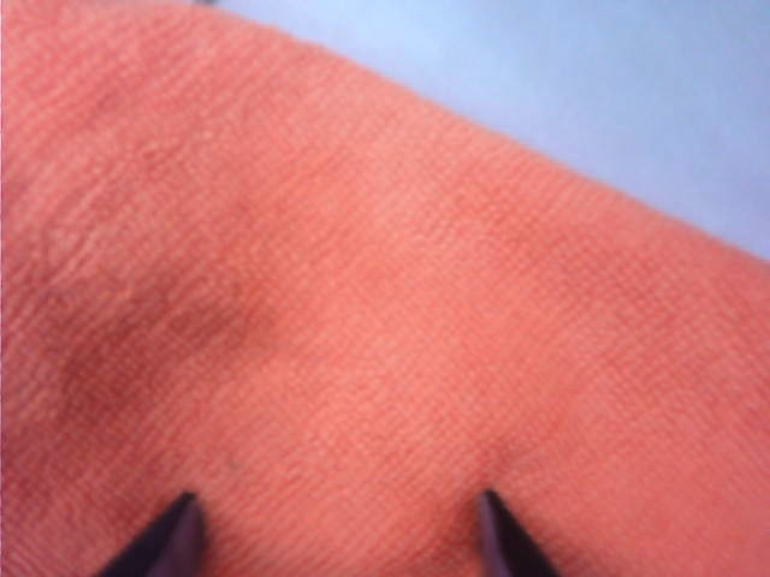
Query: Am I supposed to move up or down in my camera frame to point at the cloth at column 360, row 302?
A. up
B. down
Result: A.
